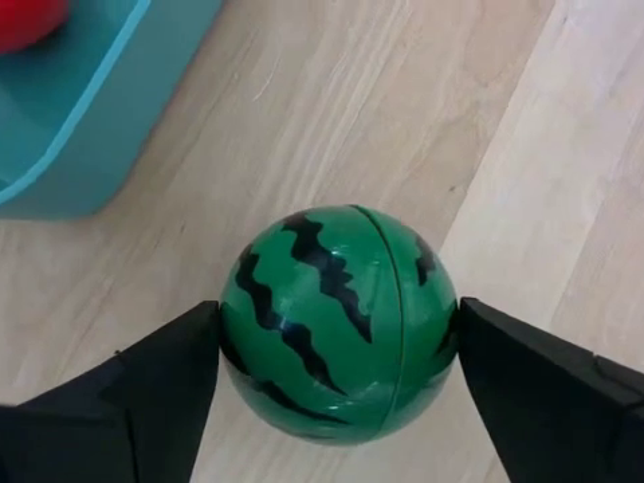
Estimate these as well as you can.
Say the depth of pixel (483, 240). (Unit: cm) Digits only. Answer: 15.6
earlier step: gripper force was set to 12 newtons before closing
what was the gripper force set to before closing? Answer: 12 newtons
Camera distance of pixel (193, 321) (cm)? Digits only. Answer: 8.8
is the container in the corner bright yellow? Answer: no, it's teal
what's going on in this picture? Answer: a black gripper is around a shiny green ball with dark watermelon-like stripes above a light wood surface, with part of a teal container holding something red in the top left corner.
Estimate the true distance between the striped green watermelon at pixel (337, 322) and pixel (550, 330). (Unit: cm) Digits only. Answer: 10.4
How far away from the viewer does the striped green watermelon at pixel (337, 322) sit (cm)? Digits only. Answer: 8.7
